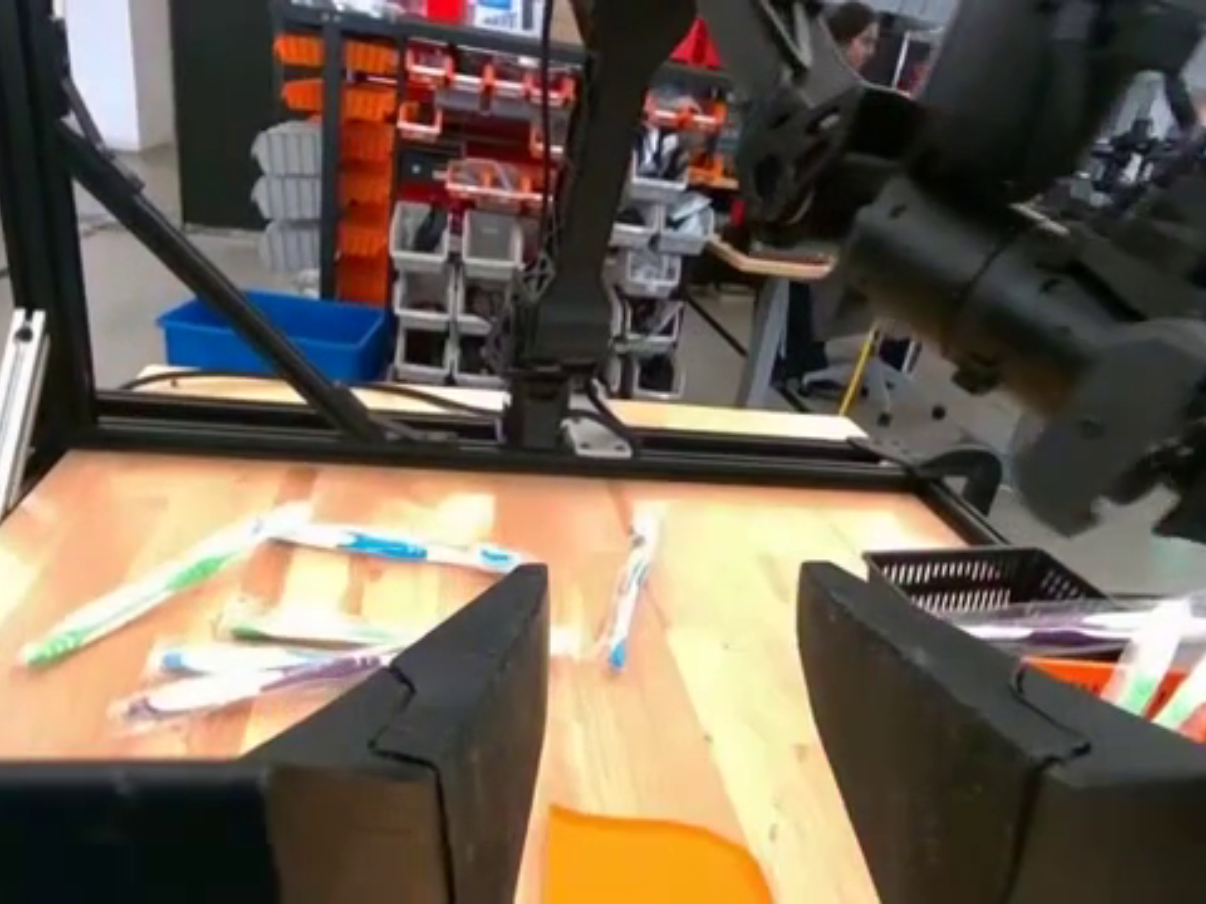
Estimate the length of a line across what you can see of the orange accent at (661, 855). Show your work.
Actual span ≈ 9.3 cm
Opposite edges: (546, 855), (749, 855)
Apparent span = 749 − 546 = 203 px
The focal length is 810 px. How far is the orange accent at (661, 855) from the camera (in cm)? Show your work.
Distance from the camera = focal length × actual span / apparent span = 810 × 9.3 / 203 = 37.1 cm
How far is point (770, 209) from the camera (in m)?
0.332
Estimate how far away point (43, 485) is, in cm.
56.3
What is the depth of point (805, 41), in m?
0.363
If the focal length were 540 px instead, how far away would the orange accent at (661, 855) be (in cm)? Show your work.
Distance from the camera = focal length × actual span / apparent span = 540 × 9.3 / 203 = 24.7 cm
